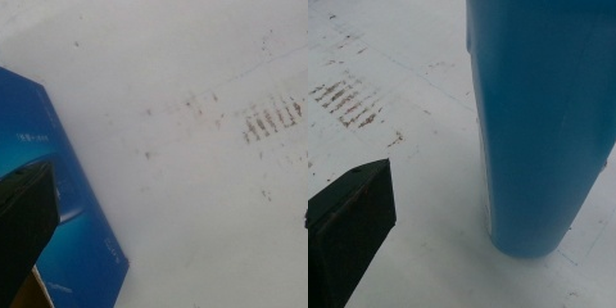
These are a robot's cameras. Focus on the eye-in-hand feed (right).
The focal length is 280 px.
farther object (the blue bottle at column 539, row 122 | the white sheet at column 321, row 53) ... The white sheet
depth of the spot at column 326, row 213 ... 0.066 m
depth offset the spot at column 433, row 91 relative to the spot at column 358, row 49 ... -0.044 m
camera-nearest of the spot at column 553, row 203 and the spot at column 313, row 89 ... The spot at column 553, row 203
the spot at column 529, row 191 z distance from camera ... 0.095 m
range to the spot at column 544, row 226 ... 0.117 m
